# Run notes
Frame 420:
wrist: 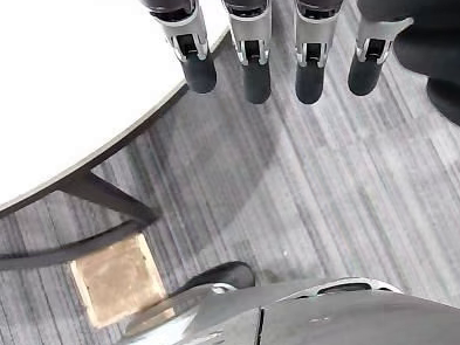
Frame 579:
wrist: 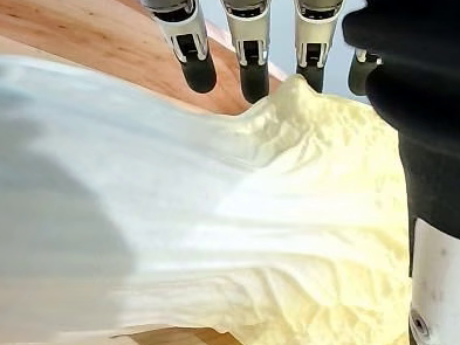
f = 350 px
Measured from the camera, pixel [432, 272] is 0.072 meters away.
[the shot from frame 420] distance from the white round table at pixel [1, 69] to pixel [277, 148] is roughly 0.420 meters
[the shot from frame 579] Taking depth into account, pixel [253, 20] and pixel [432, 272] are 0.131 meters apart.
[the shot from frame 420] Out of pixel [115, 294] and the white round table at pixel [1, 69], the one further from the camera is pixel [115, 294].
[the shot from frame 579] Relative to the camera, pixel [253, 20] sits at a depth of 0.161 meters.
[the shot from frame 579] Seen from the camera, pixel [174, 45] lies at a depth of 0.159 meters.
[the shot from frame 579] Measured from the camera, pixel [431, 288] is 0.074 meters away.
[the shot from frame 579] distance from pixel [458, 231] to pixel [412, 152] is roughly 0.018 meters
